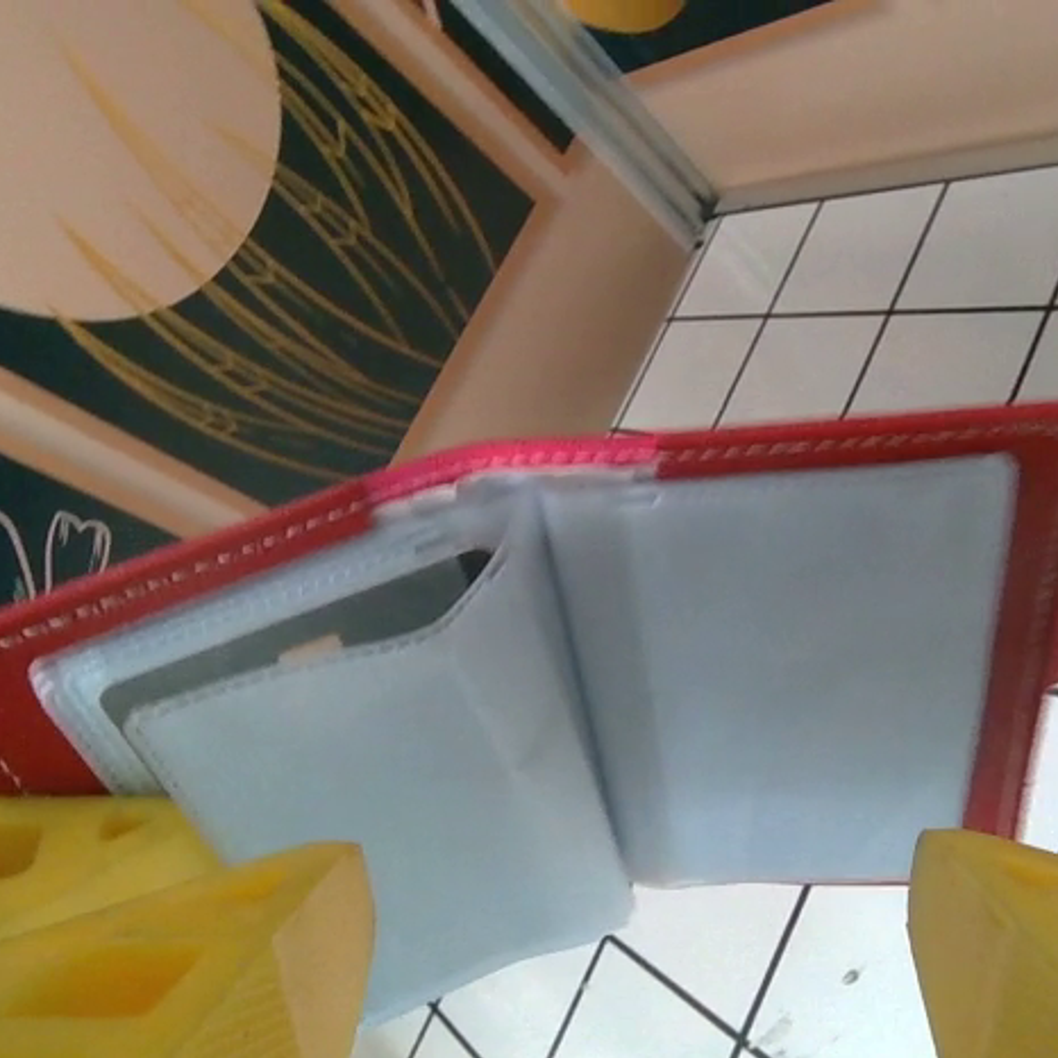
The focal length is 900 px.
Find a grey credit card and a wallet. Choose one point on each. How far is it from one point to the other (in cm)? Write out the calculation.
Grey credit card: pixel (387, 611), depth ≈ 12.1 cm
Wallet: pixel (555, 670), depth ≈ 13.4 cm
Gap in the image plane ≈ 2.4 cm
Depth gap = 13.4 - 12.1 = 1.3 cm
Total distance = √(gap in the image plane² + depth gap²) = √(2.4² + 1.3²) = 2.7 cm
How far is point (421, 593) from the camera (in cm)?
12.2
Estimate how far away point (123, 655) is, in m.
0.111
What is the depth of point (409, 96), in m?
0.623
